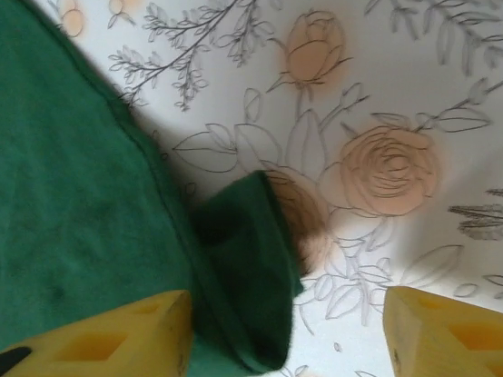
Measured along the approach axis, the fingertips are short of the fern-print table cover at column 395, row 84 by 22 millimeters.
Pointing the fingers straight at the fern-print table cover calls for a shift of 28 millimeters right and 53 millimeters up.
